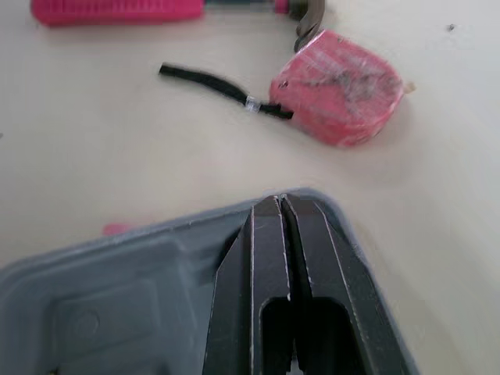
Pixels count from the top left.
### Tell me the width of the red tape measure in the real world.
Approx. 55mm.

### How far is the red tape measure from where the picture was taken?
Approx. 144mm.

